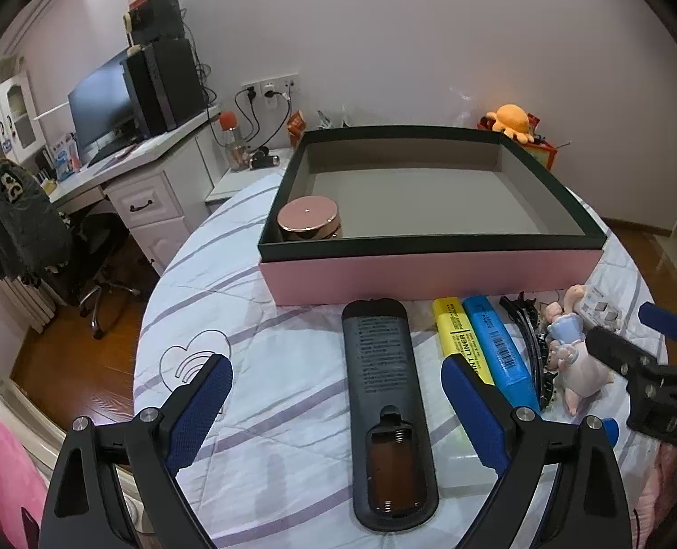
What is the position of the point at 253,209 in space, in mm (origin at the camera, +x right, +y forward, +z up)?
(-97, 302, 75)

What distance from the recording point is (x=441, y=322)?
0.564ft

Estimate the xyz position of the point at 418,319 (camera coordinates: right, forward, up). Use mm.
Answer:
(56, 187, -31)

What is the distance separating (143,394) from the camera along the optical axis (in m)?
0.156

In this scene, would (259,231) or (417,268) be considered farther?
(259,231)

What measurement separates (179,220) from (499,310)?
926 mm

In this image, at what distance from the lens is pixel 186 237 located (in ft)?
2.833

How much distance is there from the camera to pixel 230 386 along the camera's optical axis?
105 millimetres

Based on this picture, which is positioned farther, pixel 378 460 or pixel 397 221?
pixel 397 221

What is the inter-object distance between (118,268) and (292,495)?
183.4 cm

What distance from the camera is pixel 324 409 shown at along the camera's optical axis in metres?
0.148

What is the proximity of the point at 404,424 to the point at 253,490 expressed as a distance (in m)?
0.093

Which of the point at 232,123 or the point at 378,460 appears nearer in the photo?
the point at 378,460

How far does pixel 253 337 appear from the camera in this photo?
0.186 m

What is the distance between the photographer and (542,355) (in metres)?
0.143

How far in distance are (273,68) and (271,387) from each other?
118.7cm

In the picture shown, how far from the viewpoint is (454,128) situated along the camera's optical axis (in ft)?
1.010

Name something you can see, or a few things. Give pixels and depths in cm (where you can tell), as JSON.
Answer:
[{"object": "black remote", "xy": [388, 406], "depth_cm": 13.5}, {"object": "black hair clip", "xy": [527, 329], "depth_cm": 16.0}, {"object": "office chair", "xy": [101, 238], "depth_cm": 94.9}, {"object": "monitor", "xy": [102, 105]}, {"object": "blue highlighter", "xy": [497, 348], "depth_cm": 15.1}, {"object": "yellow highlighter", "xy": [460, 338], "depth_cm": 16.0}]
